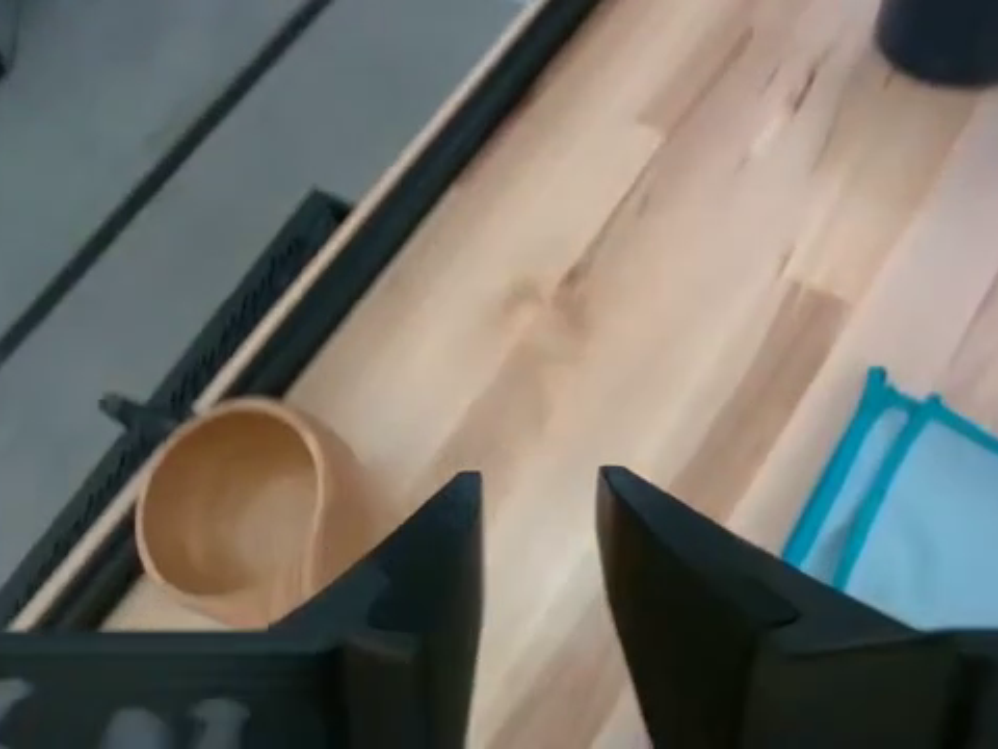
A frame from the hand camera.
Suppose the black mug is moved to where the tan wooden cup now sits. Which way does it go in the image, right or left?
Answer:
Left.
Would the tan wooden cup survive a crop that discards the right half of the image?
Answer:
Yes.
Should the gripper head right in the camera's view if it wants to get sideways closer to the black mug?
Answer:
Yes.
Counting pixel rows from the top of the image, which of the tan wooden cup or the black mug has the higher row index?
Answer:
The tan wooden cup.
Pushing a blind up over this picture from the bottom, which disappears first: the black mug or the tan wooden cup?
Answer:
The tan wooden cup.
